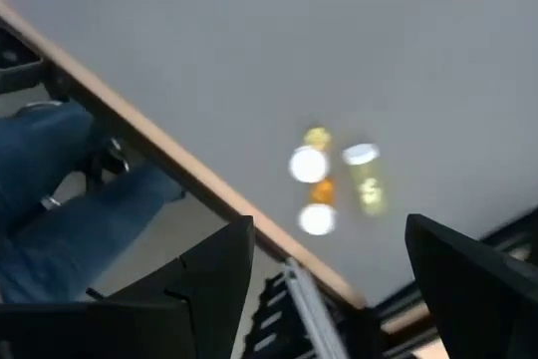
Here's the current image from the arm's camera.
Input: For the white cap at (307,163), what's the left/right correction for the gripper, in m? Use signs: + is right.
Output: -0.010
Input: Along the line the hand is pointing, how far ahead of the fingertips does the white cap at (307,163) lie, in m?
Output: 0.127
